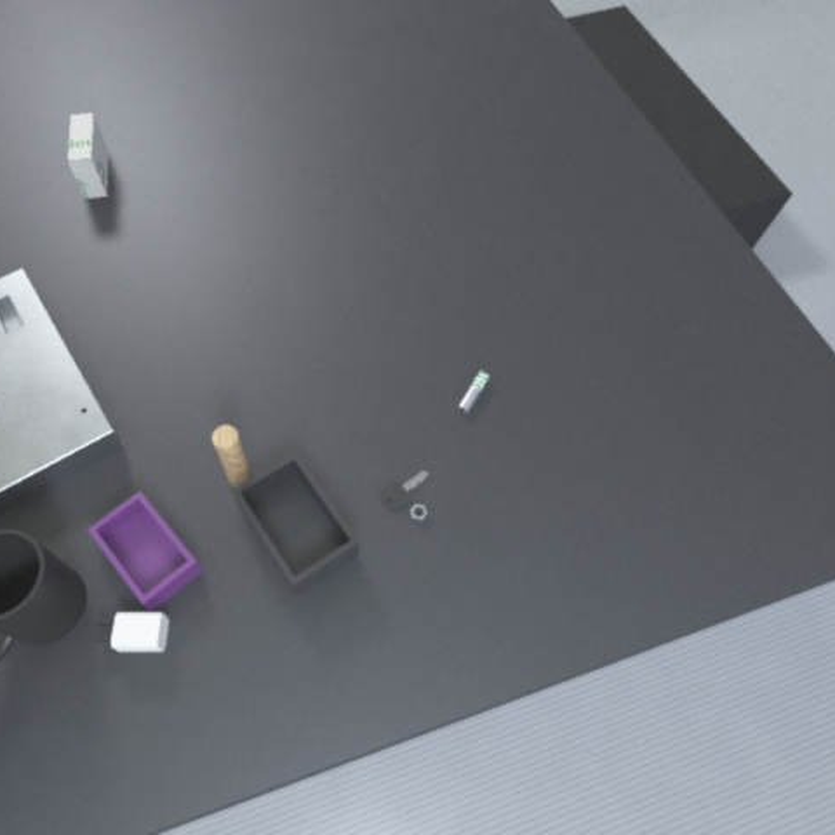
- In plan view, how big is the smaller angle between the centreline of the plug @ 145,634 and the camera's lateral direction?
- 2 degrees
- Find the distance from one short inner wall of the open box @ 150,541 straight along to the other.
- 7.0 centimetres
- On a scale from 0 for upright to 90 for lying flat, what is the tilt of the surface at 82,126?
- 89 degrees
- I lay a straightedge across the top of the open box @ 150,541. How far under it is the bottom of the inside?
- 2.1 centimetres
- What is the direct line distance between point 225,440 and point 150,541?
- 11.7 centimetres
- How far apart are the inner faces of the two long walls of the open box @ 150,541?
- 4.1 centimetres
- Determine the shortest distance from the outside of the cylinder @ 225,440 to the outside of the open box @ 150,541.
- 6.3 centimetres
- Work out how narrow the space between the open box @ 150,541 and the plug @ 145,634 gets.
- 0.5 centimetres
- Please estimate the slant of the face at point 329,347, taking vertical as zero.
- 90 degrees
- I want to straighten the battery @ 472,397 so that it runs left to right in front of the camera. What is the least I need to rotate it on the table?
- 61 degrees
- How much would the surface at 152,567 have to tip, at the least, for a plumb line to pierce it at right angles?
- 0 degrees
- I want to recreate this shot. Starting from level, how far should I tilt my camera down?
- 61 degrees
